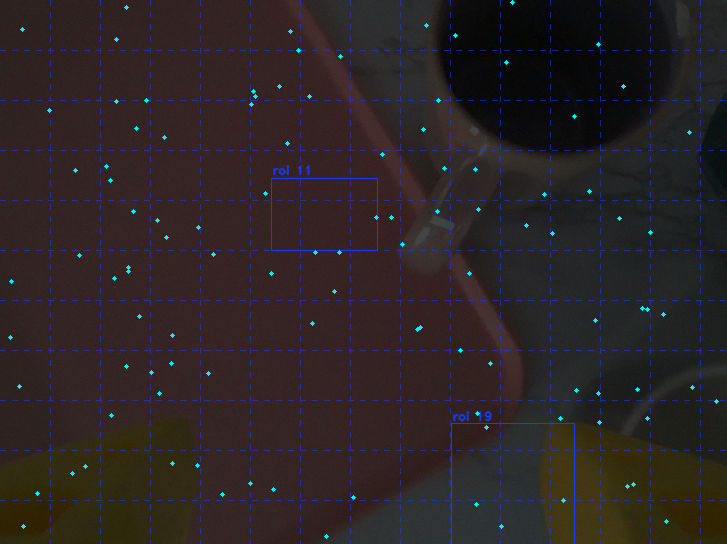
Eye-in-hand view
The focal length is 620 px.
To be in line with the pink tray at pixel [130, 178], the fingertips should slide 0.127 m left.
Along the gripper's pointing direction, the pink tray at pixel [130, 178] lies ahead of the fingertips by 0.231 m.
